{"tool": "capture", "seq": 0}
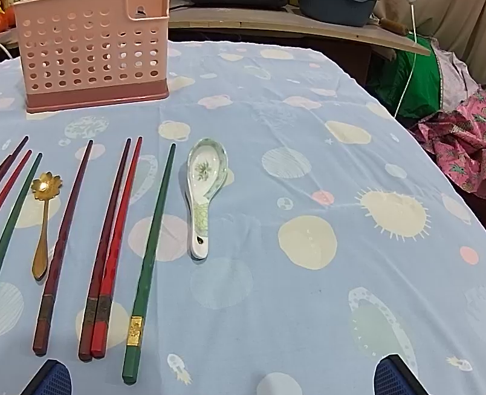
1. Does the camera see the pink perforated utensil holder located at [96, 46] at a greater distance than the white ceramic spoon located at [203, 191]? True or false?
true
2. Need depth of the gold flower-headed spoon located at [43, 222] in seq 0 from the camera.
0.266 metres or so.
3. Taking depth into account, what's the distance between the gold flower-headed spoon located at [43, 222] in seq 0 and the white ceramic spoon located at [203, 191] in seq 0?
Looks like 0.132 metres.
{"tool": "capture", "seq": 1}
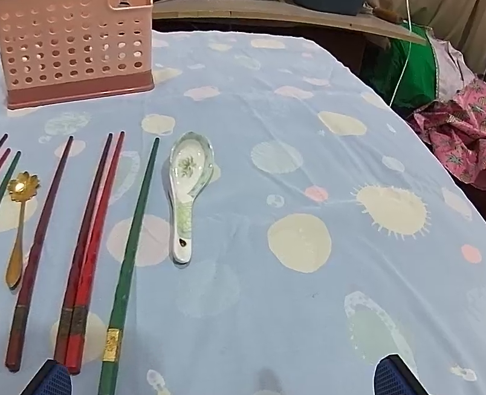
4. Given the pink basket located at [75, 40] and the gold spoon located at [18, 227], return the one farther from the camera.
It's the pink basket.
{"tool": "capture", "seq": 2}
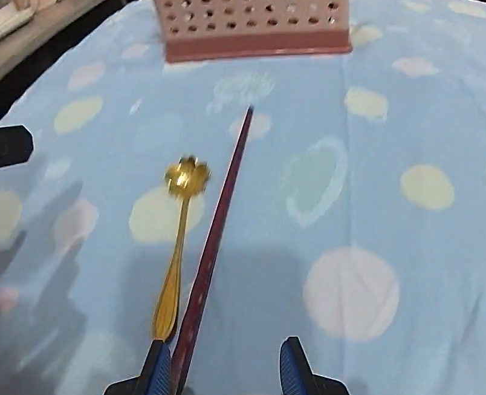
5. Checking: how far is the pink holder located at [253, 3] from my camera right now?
About 0.310 metres from the camera.
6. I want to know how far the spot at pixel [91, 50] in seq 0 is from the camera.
The camera is 0.397 metres from the spot at pixel [91, 50] in seq 0.
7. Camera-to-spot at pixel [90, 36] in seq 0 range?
About 0.389 metres from the camera.
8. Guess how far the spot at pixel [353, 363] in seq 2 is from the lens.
The camera is 0.143 metres from the spot at pixel [353, 363] in seq 2.
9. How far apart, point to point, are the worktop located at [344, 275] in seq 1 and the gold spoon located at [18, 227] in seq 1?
It's about 0.232 metres.
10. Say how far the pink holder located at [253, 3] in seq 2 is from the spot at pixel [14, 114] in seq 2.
Looks like 0.292 metres.
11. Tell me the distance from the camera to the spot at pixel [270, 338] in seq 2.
It's about 0.157 metres away.
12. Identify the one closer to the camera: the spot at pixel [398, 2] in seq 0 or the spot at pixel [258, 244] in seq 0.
That's the spot at pixel [258, 244] in seq 0.
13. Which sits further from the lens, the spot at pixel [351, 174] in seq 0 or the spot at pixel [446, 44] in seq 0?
Looks like the spot at pixel [446, 44] in seq 0.
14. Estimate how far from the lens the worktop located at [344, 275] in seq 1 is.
0.232 metres or so.
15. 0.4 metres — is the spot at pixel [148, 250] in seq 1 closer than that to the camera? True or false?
true
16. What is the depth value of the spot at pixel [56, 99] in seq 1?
0.401 metres from the camera.
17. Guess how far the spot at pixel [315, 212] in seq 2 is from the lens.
The depth is 0.203 metres.
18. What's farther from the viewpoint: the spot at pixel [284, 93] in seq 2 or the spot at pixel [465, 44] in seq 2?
The spot at pixel [465, 44] in seq 2 is further.
